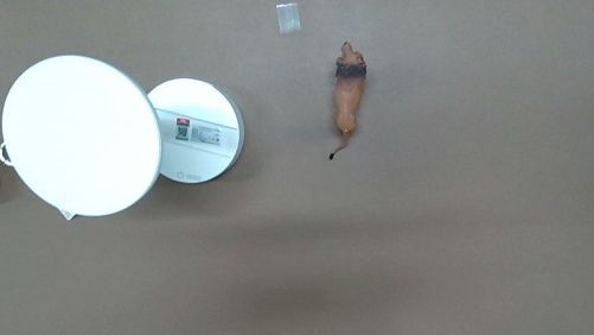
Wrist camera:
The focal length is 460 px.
**Question:** To place the white disc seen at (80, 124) at the horizontal centre of the image, should we move it left or right?
**Answer:** right

**Question:** Would a finger opening of 200 mm be too small for the white disc?
**Answer:** no

